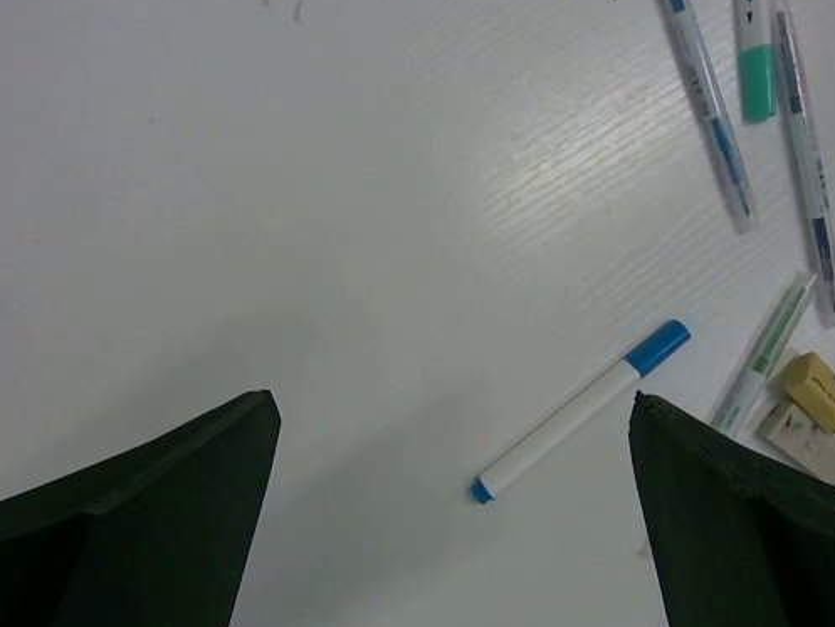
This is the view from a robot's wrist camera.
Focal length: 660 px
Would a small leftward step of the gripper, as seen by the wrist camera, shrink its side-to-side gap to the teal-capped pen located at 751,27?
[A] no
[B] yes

[A]

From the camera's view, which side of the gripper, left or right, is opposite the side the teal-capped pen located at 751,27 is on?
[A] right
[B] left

[B]

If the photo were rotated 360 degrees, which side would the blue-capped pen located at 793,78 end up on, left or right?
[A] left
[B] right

[B]

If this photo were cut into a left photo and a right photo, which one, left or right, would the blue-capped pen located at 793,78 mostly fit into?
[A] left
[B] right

[B]

